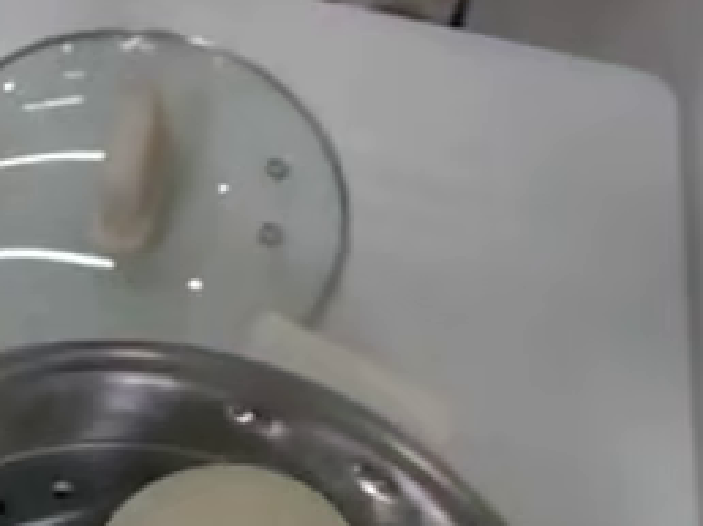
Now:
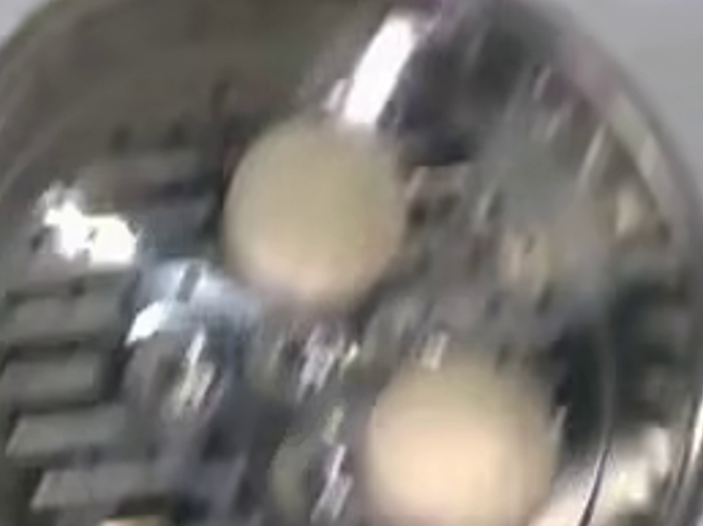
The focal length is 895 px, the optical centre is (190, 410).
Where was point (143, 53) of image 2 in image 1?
out of view
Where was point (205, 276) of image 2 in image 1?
out of view
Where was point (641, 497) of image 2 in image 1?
out of view
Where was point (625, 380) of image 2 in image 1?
out of view
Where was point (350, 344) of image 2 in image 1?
out of view
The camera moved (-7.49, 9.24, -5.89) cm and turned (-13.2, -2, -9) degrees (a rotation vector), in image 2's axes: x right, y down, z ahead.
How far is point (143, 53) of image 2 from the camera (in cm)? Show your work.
Match in image 1: out of view, so can't triangulate
Depth ~ 38.4 cm
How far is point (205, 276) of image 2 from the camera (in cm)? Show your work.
Match in image 1: out of view, so can't triangulate
Depth ~ 38.9 cm
